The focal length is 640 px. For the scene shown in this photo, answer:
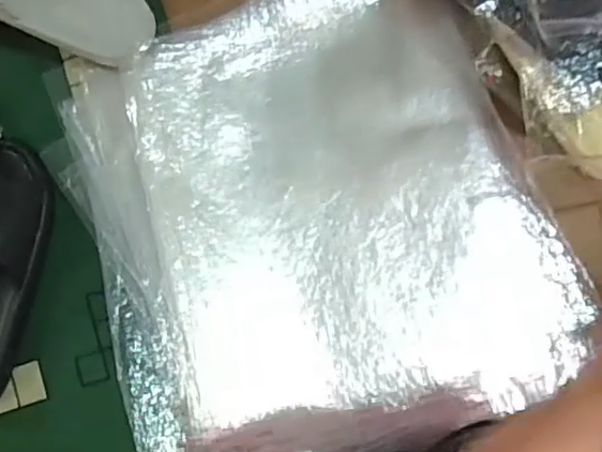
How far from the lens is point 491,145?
23.90 inches

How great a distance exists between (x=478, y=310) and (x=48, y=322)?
40.5 centimetres

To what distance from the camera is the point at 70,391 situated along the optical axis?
0.589m

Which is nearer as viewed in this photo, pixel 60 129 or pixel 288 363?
pixel 288 363

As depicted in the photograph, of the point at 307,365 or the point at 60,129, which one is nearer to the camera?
the point at 307,365

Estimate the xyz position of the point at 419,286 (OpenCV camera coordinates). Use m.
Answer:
(0.104, 0.056, 0.581)

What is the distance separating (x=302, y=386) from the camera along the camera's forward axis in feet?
1.830

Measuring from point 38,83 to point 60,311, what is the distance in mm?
238

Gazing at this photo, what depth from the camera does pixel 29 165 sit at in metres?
0.625

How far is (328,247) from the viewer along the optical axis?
59.4 cm

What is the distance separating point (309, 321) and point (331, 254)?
0.216 ft

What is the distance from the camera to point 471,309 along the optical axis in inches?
22.66

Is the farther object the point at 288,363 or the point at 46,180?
the point at 46,180

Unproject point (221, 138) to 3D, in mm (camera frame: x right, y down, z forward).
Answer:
(-77, -81, 612)

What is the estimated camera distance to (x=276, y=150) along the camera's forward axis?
615mm

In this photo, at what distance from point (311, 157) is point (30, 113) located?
0.290m

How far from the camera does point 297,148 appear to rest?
0.616 m

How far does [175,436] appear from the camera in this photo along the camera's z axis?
0.566m

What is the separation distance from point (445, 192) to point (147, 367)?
12.52 inches

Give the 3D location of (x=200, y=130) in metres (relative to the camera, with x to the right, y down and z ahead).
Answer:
(-0.097, -0.090, 0.611)

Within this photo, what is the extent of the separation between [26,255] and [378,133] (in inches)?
14.13
